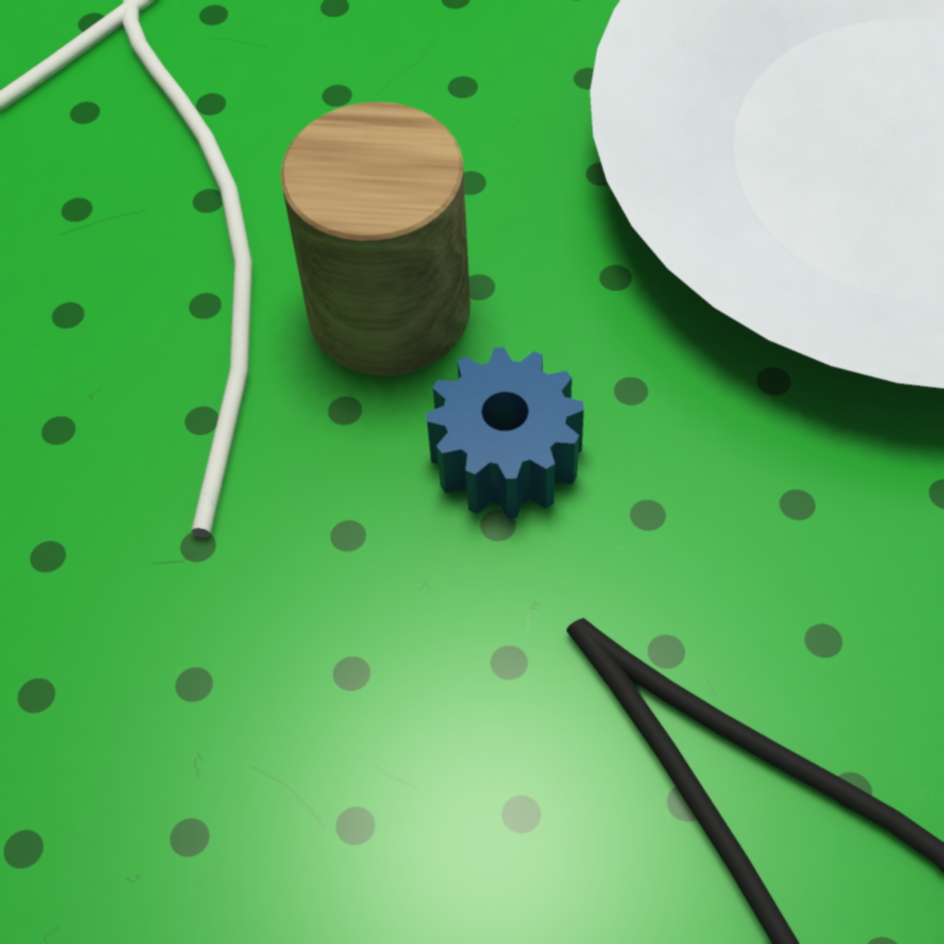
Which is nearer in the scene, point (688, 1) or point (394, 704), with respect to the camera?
point (394, 704)

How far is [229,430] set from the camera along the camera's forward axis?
37.4 cm

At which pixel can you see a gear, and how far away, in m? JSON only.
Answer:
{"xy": [510, 454], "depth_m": 0.352}

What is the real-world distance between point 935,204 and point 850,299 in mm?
40

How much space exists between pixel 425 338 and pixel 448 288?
14 mm

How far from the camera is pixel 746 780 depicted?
33.1 cm

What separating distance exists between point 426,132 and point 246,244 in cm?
6.8

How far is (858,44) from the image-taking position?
1.413 ft

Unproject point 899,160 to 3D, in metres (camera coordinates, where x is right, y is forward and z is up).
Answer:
(0.107, 0.410, 0.078)

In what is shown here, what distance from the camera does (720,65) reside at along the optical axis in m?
0.42

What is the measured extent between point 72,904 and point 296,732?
0.182ft

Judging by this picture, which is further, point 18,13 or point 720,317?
point 18,13

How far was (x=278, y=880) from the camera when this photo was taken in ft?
1.06

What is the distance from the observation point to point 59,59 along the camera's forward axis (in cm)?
43.7

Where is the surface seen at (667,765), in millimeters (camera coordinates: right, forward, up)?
(39, 329, -59)

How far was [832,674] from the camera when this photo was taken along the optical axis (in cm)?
34.2

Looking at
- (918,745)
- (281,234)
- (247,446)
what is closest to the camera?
(918,745)

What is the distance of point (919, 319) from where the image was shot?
0.38 meters
